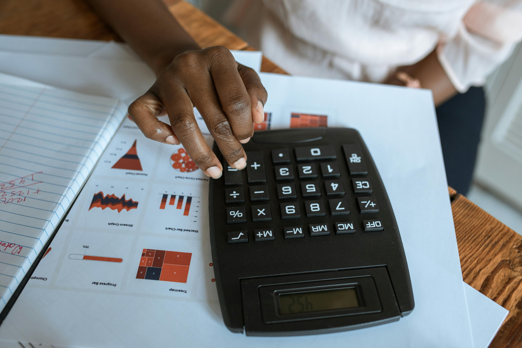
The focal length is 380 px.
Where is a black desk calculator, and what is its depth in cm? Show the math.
Location: (306, 237)
Opposite edges: (267, 131), (339, 329)
Apparent span = √((339 - 267)² + (329 - 131)²) = 211 px
Actual span ≈ 17.3 cm
Distance = focal length · actual span / apparent span = 380 · 17.3 / 211 = 31.2 cm
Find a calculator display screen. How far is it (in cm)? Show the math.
Location: (318, 301)
Opposite edges: (279, 304), (356, 297)
Apparent span = √((356 - 279)² + (304 - 297)²) = 77 px
Actual span ≈ 5.9 cm
Distance = focal length · actual span / apparent span = 380 · 5.9 / 77 = 29.1 cm
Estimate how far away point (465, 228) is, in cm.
33.9
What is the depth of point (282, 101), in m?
0.41
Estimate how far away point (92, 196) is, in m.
0.34
